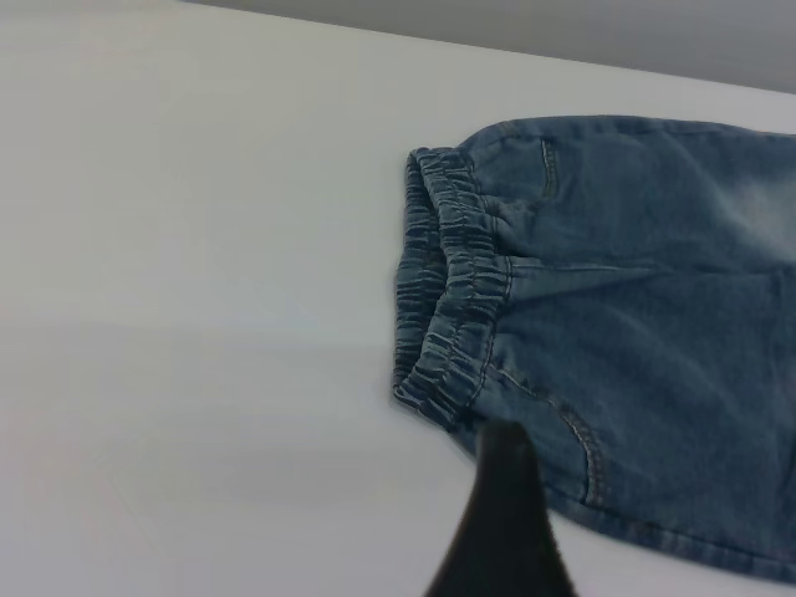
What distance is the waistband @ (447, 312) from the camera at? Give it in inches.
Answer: 19.8 in
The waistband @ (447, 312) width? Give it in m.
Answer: 0.076 m
